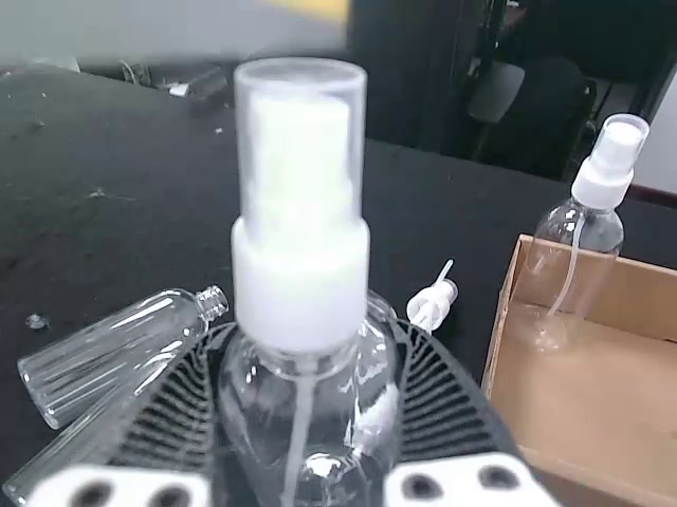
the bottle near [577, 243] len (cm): 13.5
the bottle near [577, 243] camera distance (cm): 24.4
